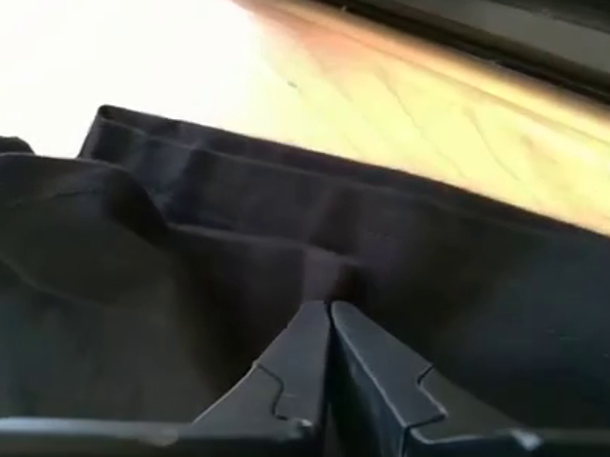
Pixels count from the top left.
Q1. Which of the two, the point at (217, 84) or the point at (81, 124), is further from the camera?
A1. point at (81, 124)

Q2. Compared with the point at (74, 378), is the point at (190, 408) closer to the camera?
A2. yes

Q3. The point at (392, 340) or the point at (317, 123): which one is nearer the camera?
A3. point at (392, 340)

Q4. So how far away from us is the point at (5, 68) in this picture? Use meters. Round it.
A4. 0.28

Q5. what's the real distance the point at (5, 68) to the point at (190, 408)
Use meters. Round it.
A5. 0.25

